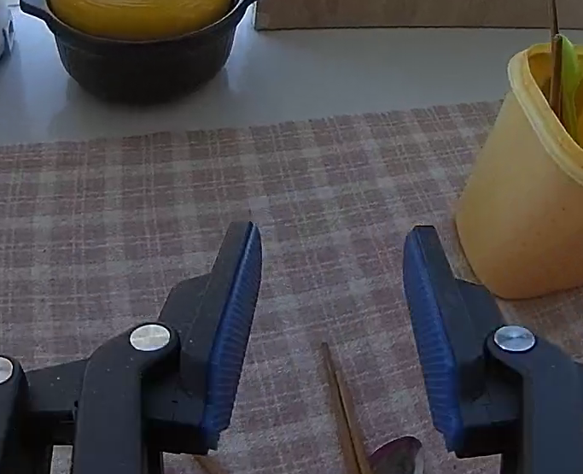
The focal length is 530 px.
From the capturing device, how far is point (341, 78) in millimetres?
450

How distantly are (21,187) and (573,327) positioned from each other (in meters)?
0.394

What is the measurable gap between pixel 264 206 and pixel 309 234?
0.036 m

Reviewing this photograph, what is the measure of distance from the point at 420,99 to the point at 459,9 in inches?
6.07

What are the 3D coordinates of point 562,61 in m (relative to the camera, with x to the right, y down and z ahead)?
(0.166, -0.099, 0.276)

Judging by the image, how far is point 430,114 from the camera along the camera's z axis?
0.435 meters

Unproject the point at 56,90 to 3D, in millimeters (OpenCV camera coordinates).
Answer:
(-195, -110, 390)

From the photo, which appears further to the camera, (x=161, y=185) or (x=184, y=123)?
(x=184, y=123)

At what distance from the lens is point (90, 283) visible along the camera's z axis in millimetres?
305

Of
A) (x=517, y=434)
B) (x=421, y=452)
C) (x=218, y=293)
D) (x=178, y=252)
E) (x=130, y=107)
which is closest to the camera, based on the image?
(x=517, y=434)

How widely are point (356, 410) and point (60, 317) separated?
0.579 feet

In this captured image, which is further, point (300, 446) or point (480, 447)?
point (300, 446)

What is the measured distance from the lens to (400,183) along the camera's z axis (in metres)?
0.386

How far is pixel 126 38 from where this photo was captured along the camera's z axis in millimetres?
332

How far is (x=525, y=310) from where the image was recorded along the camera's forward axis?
13.19 inches

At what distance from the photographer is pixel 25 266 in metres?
0.302

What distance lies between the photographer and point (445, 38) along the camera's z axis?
0.516 meters

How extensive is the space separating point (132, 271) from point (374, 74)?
28.4 cm

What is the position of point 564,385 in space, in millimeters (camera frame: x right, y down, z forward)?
(39, 24, 69)

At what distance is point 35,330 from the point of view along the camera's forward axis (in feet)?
0.923

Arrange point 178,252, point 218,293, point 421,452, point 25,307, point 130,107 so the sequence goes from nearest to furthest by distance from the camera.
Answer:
1. point 218,293
2. point 421,452
3. point 25,307
4. point 178,252
5. point 130,107

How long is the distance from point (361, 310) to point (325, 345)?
0.115 ft

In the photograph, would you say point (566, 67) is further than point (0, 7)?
No
